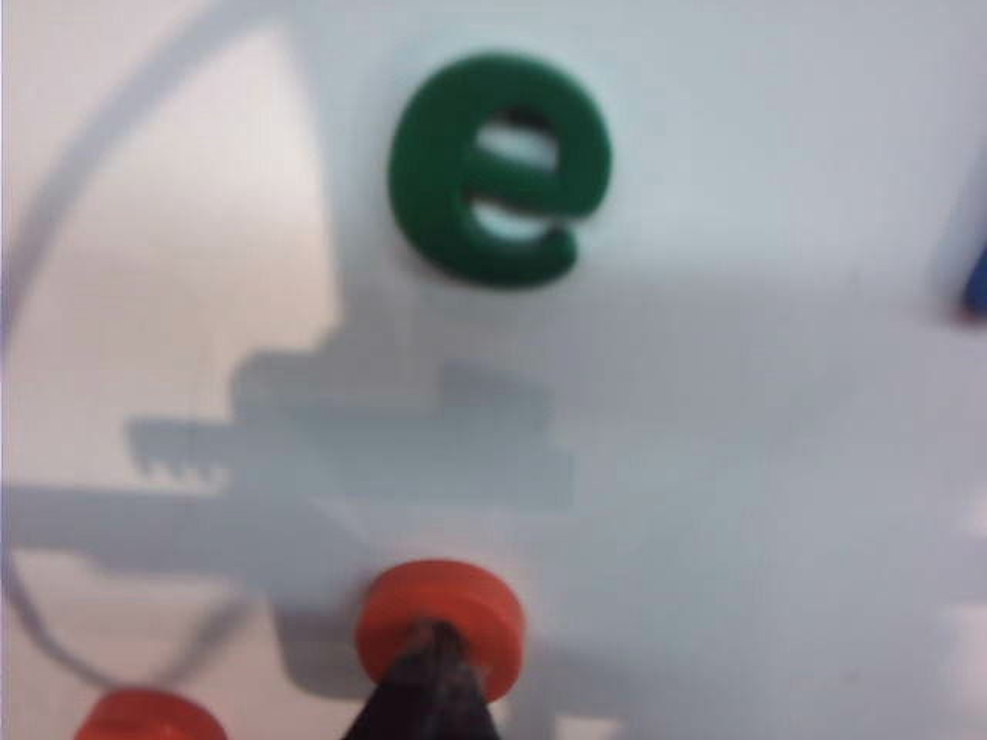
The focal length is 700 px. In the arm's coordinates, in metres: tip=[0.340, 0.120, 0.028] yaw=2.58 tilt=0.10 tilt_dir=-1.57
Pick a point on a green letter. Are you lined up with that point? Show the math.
Green letter: at (440, 168)
Going straight down, the gripper lands at: (447, 584)
Gap right in the image ≈ 0.001 m
Gap up in the image ≈ 0.061 m
Image right, in the arm's axes = (cos(yaw), sin(yaw)) = (cos(2.58), sin(2.58)) = (-0.846, 0.533)
Image up, in the arm's axes = (-sin(yaw), cos(yaw)) = (-0.533, -0.846)
Move = gap right · image right + gap up · image up = 0.001 · (-0.846, 0.533) + 0.061 · (-0.533, -0.846) = (-0.033, -0.051) m
Target = tip + move = (0.340, 0.120) + (-0.033, -0.051) = (0.307, 0.069) m
Length of the move = √((-0.033)² + (-0.051)²) = 0.061 m
Lined up (within 0.02 m)? 0.061 ≥ 0.02, so no
